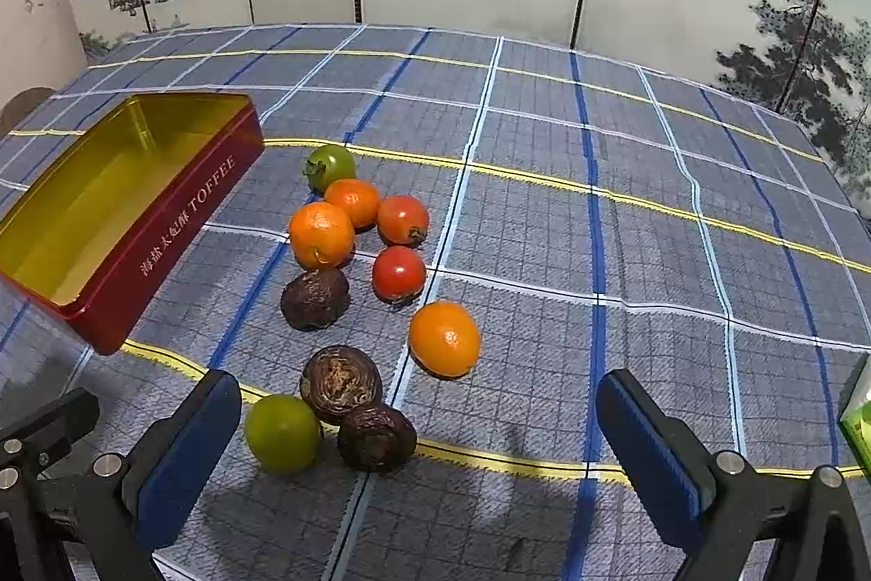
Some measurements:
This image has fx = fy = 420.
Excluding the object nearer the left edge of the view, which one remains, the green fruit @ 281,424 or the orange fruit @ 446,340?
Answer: the orange fruit
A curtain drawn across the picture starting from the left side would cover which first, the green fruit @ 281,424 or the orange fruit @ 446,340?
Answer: the green fruit
